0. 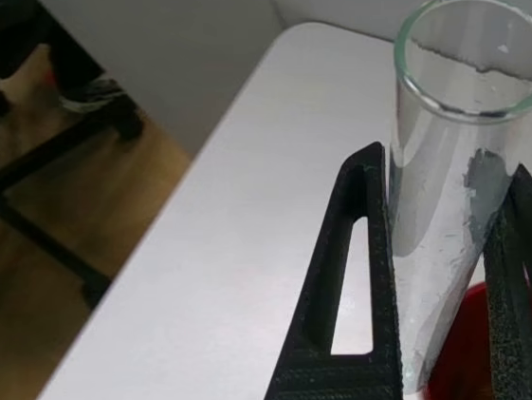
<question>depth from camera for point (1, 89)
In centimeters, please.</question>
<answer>Estimated at 182 cm.</answer>
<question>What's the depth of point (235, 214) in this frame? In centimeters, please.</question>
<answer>About 43 cm.</answer>
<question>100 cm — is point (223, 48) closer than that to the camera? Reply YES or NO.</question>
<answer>YES.</answer>
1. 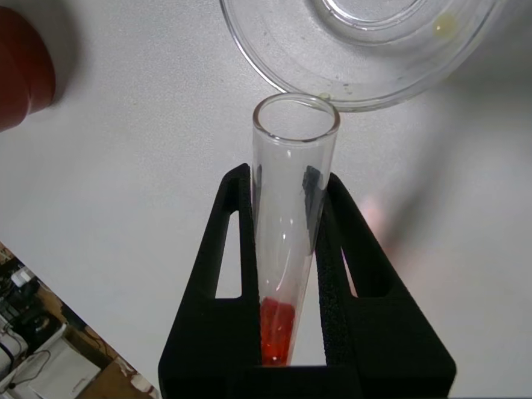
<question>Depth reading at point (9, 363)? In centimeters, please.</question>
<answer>Close to 225 cm.</answer>
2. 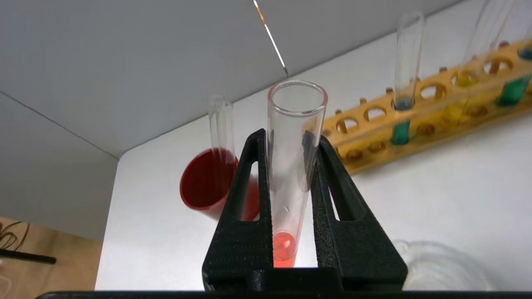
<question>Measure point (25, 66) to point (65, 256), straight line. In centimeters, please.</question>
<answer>Around 171 cm, point to point.</answer>
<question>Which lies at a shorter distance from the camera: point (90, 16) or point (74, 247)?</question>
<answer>Point (90, 16), it seems.</answer>
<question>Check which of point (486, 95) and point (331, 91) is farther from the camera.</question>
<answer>That's point (331, 91).</answer>
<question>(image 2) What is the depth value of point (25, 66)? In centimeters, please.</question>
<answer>Close to 39 cm.</answer>
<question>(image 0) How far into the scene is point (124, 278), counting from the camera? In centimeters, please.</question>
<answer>44 cm from the camera.</answer>
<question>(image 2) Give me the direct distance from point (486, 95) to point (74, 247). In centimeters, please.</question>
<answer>~206 cm</answer>
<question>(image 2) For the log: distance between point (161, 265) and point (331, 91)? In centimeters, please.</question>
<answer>They're about 38 cm apart.</answer>
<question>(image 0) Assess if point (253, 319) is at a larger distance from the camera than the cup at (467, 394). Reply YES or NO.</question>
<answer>YES.</answer>
